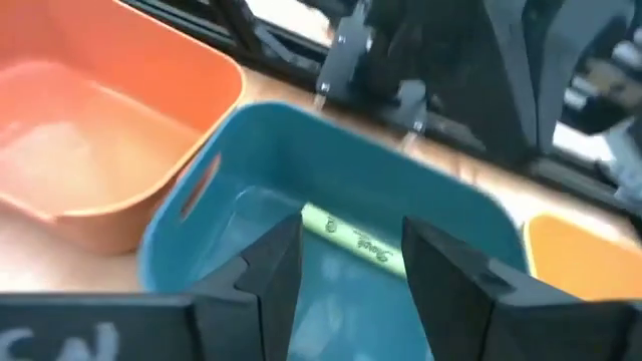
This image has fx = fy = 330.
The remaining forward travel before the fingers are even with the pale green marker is 12.7 cm.
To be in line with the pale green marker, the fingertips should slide 1.0 cm to the left.
